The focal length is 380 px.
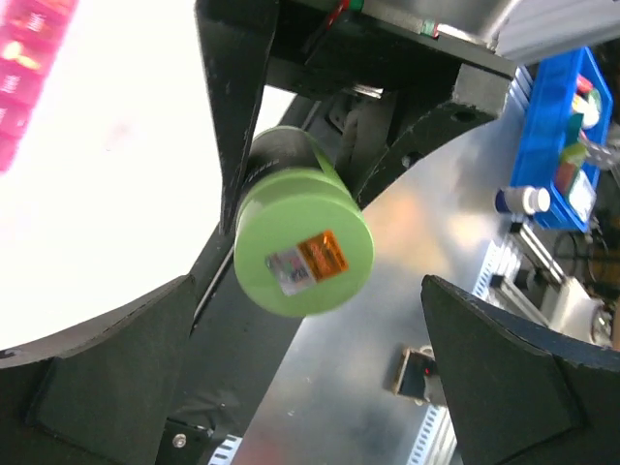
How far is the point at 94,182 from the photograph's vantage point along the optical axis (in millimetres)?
364

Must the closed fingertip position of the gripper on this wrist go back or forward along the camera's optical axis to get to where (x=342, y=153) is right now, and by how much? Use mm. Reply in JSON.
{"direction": "forward", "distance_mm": 54}

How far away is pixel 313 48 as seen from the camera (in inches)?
5.52

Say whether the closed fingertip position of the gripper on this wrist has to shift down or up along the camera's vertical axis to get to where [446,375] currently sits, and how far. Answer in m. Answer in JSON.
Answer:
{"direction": "down", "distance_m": 0.027}

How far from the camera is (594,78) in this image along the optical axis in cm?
82.4

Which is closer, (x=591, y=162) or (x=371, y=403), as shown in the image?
(x=371, y=403)

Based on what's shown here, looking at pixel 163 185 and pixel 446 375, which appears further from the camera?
pixel 163 185

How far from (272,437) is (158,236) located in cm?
29.5

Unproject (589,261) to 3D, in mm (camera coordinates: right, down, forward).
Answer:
(1898, 155, 2573)

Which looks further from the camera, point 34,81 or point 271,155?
point 34,81

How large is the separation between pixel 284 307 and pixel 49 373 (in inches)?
3.32

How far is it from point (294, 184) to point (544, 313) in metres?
0.923

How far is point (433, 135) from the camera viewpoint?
14.3 cm

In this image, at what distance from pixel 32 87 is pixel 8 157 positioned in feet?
0.204

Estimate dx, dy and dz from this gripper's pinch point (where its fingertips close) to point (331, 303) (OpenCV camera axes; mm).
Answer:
(9, 8, -5)

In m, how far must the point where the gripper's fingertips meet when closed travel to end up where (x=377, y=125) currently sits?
0.075

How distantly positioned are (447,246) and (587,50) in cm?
52.5

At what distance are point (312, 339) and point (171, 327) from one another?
41.1cm

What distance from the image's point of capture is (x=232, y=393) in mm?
452

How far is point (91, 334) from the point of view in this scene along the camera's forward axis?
87 mm

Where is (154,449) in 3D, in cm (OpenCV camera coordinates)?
(-4.6, 6.2, 11.1)

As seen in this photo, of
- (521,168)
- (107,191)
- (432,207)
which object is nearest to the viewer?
(107,191)

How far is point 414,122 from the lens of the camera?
5.45 inches

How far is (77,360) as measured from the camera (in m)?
0.074

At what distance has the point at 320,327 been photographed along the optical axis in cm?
52.2

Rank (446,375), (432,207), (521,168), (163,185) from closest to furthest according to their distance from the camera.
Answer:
(446,375), (163,185), (432,207), (521,168)

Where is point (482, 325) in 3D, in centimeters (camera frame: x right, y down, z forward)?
(4.3, 2.2, 9.4)
